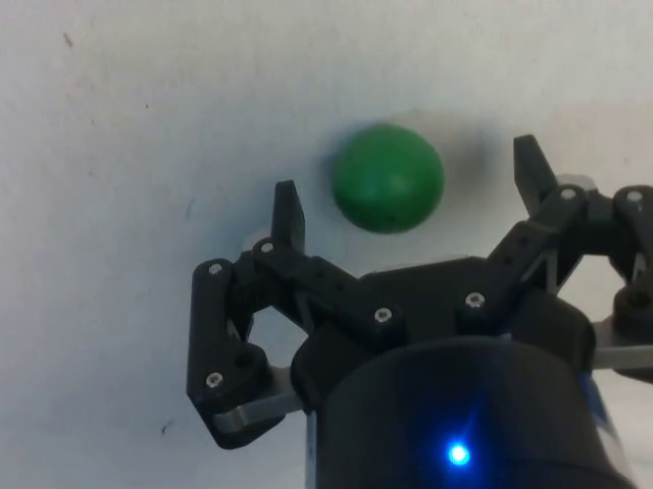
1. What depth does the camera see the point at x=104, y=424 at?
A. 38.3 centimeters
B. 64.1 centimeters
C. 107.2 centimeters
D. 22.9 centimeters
A
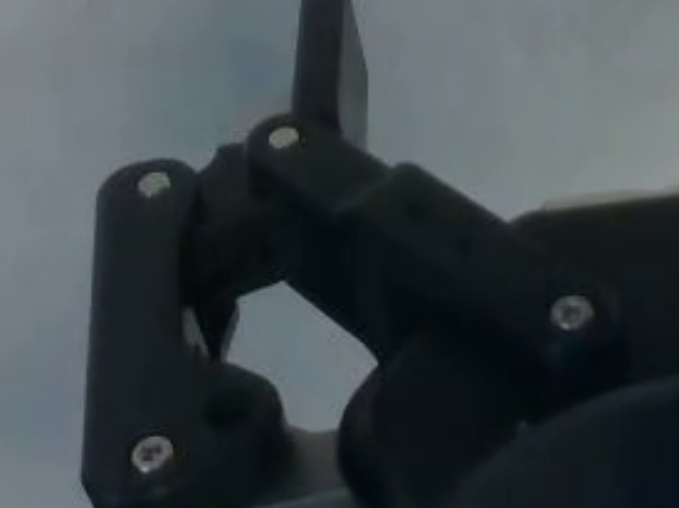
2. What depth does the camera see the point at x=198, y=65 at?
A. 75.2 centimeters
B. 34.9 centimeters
B
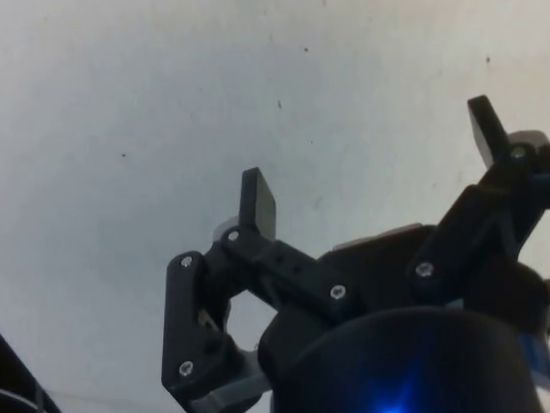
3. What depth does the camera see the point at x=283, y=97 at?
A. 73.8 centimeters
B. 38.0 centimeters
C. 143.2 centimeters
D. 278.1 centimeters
B
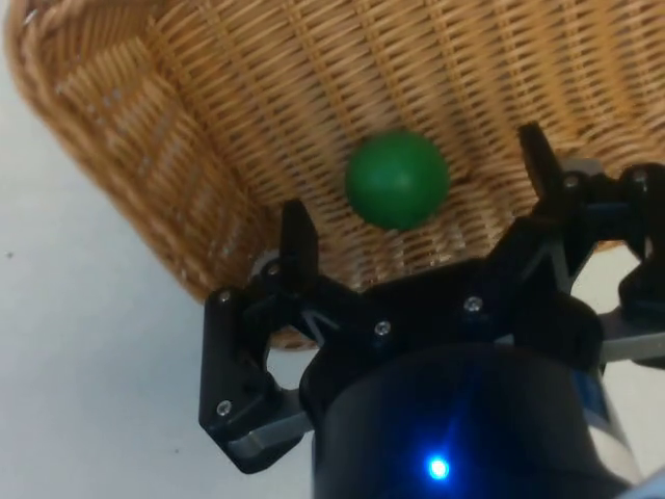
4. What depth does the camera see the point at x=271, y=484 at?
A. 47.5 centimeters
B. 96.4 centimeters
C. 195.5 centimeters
A
